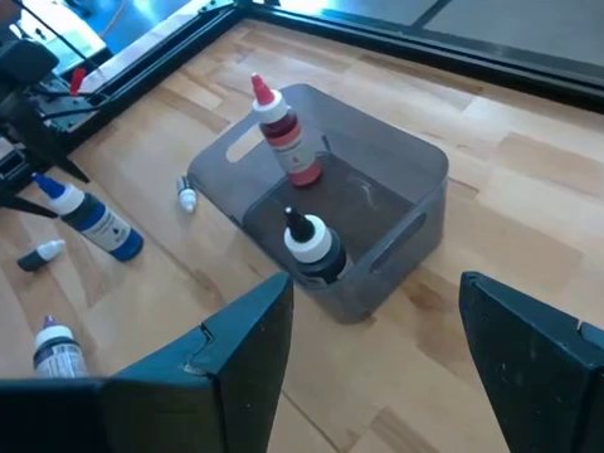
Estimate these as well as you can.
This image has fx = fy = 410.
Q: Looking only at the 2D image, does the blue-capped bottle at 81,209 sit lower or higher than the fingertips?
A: higher
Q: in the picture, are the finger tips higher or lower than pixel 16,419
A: higher
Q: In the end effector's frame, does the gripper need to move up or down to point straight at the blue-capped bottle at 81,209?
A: down
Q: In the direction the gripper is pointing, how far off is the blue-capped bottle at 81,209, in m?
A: 0.253 metres
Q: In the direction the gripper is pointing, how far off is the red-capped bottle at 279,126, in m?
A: 0.265 metres
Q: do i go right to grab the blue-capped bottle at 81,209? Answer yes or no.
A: no
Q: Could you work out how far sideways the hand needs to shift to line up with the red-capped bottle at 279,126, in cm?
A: left: 6.9 centimetres
